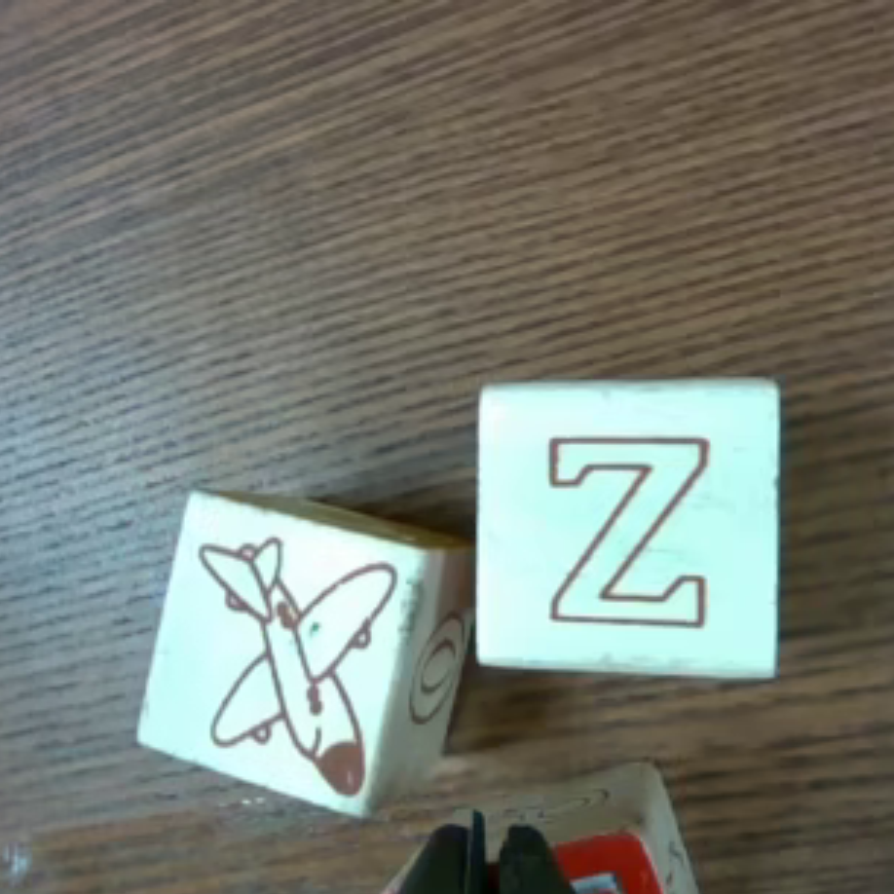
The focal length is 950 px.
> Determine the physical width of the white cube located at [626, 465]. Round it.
approx. 3 centimetres
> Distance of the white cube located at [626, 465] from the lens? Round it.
approx. 9 centimetres
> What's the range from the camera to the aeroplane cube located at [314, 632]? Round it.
approx. 10 centimetres
